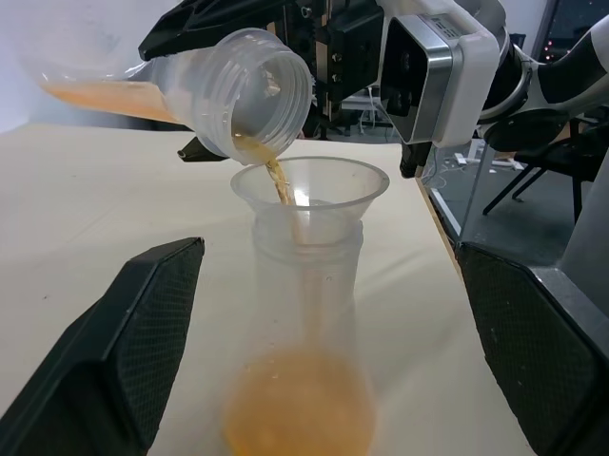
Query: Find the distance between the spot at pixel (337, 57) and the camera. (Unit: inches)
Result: ~5.8 inches
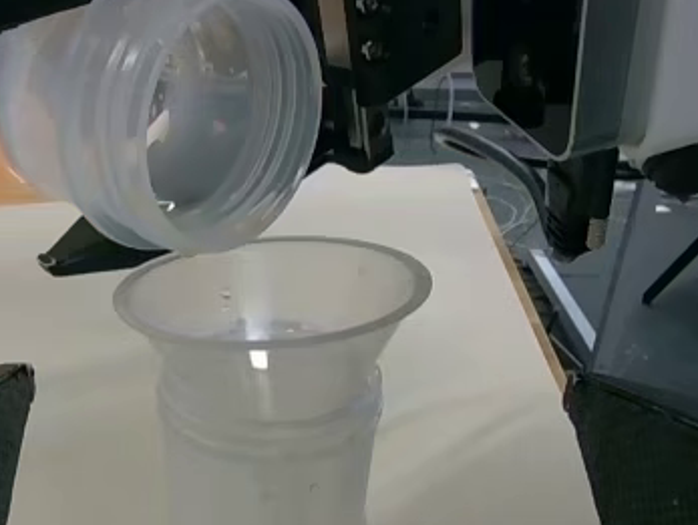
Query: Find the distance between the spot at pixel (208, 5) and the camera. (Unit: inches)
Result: ~4.9 inches
